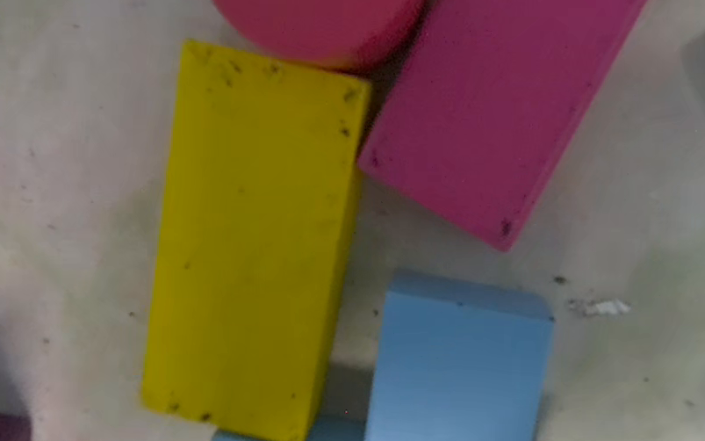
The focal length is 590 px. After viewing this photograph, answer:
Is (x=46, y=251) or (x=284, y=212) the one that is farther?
(x=46, y=251)

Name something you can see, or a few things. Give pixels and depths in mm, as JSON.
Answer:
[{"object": "blue cube", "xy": [456, 383], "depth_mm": 99}]

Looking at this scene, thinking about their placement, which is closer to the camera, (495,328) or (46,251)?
(495,328)

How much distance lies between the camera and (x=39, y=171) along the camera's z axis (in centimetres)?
12.2

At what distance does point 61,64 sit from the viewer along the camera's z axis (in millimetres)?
118

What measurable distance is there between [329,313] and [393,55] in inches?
1.69

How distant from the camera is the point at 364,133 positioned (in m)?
0.10

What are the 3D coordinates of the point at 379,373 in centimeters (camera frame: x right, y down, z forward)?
(0.5, 2.4, 10.1)

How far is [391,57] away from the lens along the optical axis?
101 mm

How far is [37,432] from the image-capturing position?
132 millimetres

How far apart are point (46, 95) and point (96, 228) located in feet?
0.08

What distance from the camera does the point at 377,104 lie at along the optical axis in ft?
0.35

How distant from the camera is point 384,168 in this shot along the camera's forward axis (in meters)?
0.10

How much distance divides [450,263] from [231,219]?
4.0 centimetres

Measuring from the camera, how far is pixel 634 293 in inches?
4.14

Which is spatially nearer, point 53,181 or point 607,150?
point 607,150

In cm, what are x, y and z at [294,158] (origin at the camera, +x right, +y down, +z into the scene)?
(-0.8, -0.9, 9.7)
